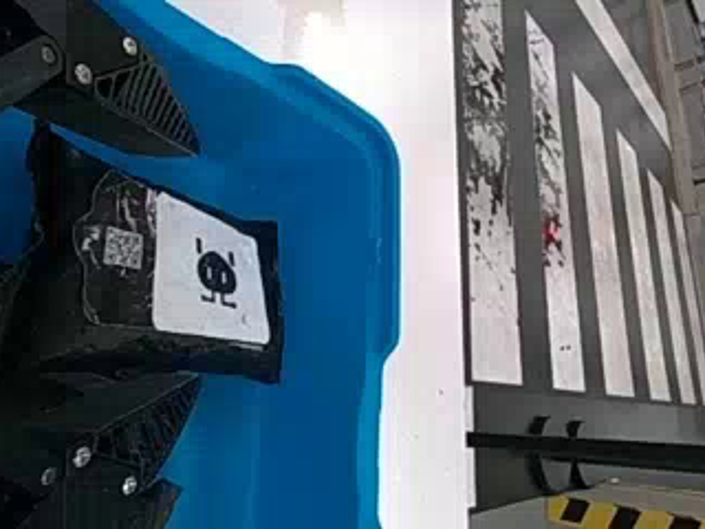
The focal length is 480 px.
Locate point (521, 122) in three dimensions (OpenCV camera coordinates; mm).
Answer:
(917, -774, 2569)

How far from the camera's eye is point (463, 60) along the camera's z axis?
7.206 feet

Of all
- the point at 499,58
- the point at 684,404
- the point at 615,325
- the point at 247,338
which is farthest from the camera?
the point at 684,404

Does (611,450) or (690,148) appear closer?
(611,450)

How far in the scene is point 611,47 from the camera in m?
4.42

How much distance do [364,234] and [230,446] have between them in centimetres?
12.6

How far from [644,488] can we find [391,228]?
264.3 cm

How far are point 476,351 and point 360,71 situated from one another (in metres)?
1.61

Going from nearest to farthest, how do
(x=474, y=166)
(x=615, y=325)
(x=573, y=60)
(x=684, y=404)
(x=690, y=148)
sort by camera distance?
(x=474, y=166), (x=615, y=325), (x=573, y=60), (x=684, y=404), (x=690, y=148)

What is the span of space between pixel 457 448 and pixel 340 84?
0.973 ft

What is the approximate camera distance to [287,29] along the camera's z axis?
1.063 feet

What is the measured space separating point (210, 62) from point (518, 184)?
2.39m

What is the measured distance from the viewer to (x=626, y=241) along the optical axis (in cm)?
362.6

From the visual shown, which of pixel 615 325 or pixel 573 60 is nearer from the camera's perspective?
pixel 615 325

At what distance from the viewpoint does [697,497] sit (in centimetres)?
203.8

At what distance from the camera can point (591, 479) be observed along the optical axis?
90.94 inches

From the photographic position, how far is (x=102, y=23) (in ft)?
0.41

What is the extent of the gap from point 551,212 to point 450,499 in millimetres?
2561

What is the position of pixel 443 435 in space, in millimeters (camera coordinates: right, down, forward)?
(71, 133, 370)

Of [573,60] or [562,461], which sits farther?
[573,60]

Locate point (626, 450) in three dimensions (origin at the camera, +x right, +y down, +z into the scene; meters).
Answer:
(0.726, 0.493, 1.241)

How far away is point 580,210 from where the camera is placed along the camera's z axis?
300.5 centimetres

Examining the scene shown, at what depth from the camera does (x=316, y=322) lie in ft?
0.81
